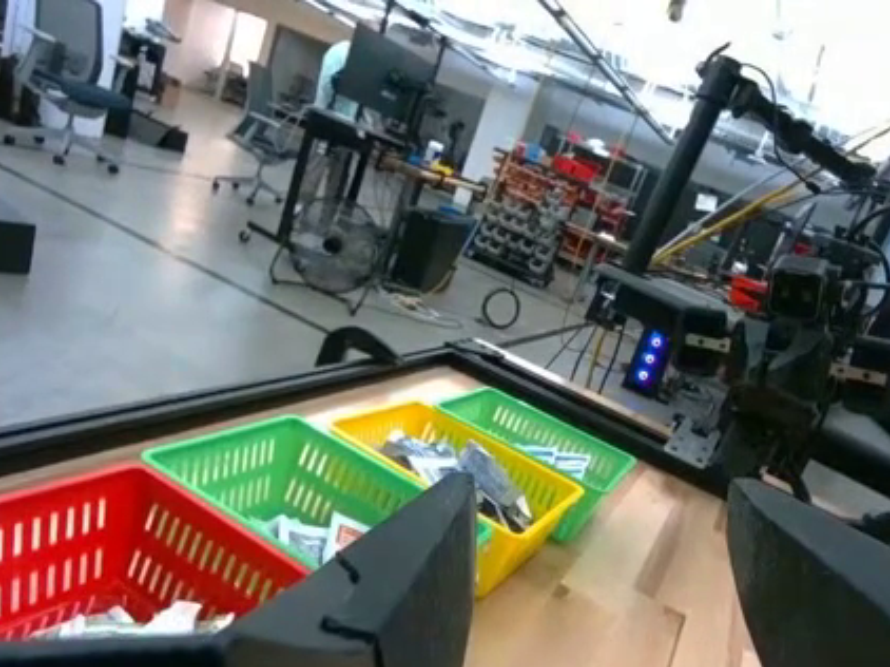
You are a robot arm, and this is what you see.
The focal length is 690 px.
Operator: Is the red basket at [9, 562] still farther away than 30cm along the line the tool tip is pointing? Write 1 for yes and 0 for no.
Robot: 0
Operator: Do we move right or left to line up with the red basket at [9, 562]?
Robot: left
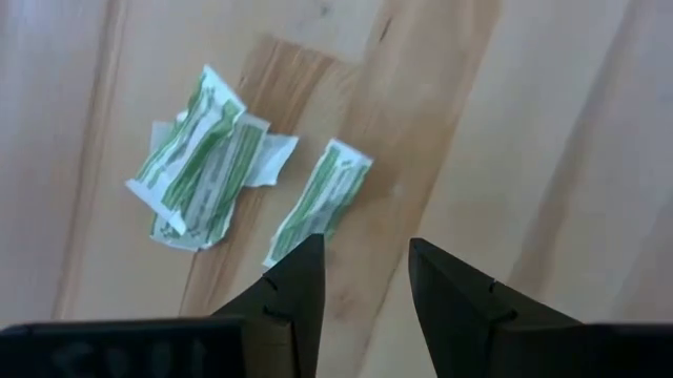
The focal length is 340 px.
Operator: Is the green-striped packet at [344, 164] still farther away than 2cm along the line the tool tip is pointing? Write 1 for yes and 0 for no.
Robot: 1
